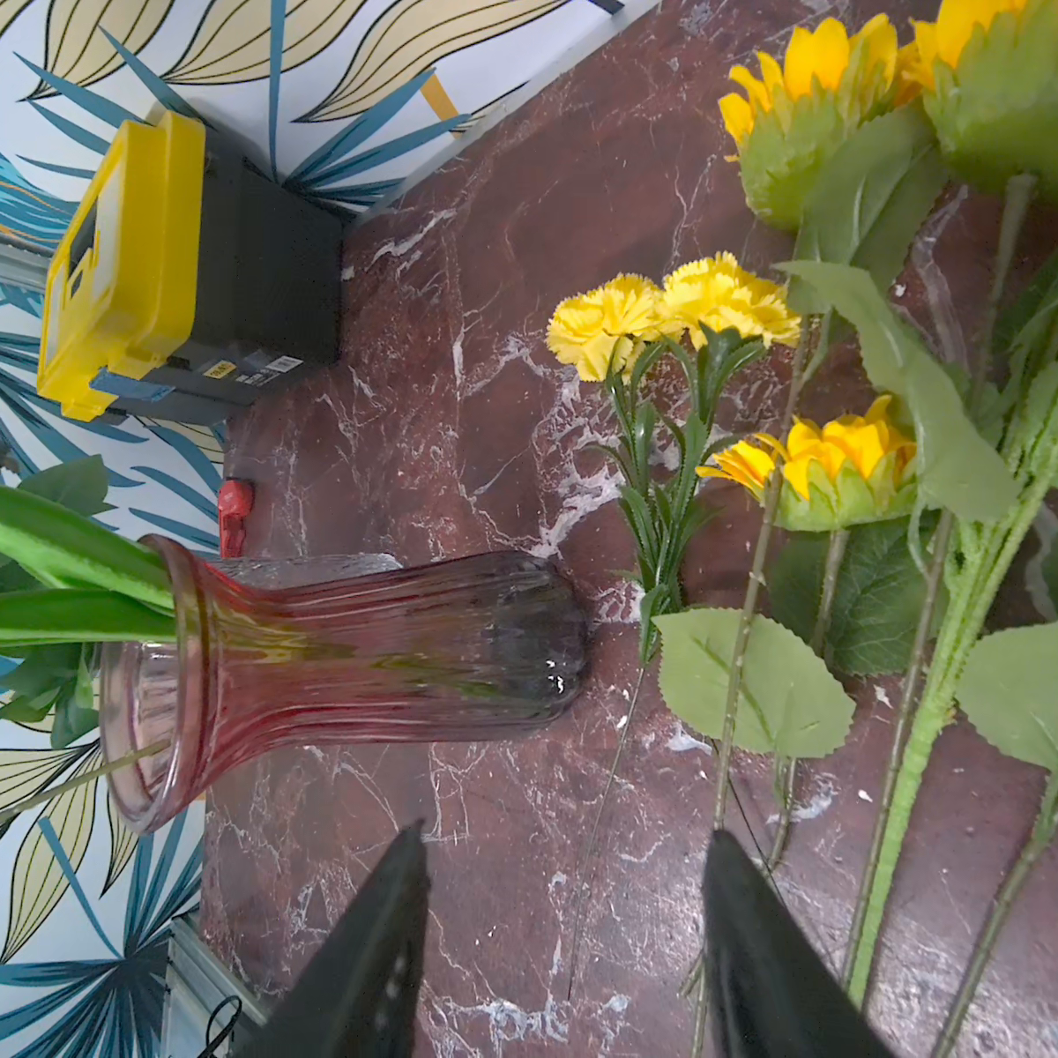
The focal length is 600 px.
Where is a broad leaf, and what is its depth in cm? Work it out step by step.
Position in the image: (964, 475)
Edges: (829, 264), (988, 521)
Size in pixels = sqrt((988 - 829)^2 + (521 - 264)^2) = 302 px
Actual size ≈ 8.9 cm
Depth = focal length * actual size / size in pixels = 600 * 8.9 / 302 = 17.7 cm
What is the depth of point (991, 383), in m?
0.20
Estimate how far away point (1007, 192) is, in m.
0.19
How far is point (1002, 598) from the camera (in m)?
0.23
